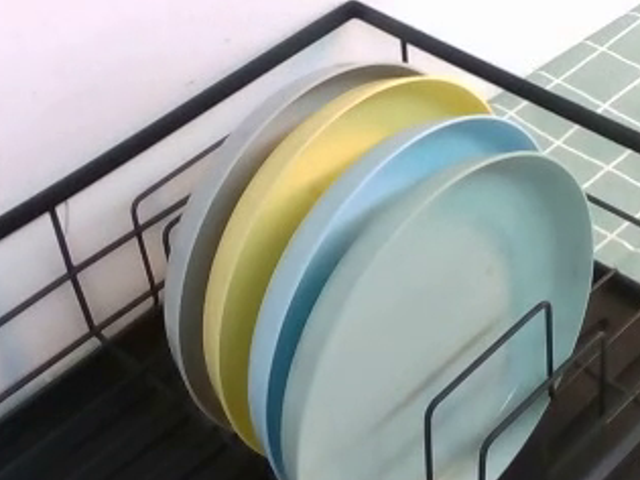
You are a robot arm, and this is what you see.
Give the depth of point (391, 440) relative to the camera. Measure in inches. Close to 21.1 in.
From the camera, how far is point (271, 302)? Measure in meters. The camera is 0.472 m from point (271, 302).
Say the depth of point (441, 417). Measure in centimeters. It's roughly 55.7 cm from the lens.
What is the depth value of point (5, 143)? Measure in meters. Its depth is about 0.597 m.
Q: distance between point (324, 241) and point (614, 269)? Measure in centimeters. 28.4 cm
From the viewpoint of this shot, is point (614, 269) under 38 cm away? No
